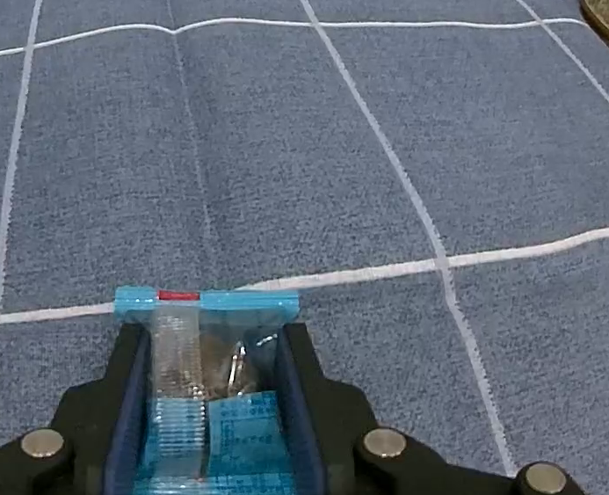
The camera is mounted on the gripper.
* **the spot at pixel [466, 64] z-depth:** 8.5 inches
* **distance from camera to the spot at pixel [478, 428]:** 5.0 inches
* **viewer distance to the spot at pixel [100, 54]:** 7.6 inches
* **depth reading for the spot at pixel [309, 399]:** 3.6 inches
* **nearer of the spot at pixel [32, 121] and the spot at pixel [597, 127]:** the spot at pixel [32, 121]
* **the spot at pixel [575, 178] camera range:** 7.2 inches
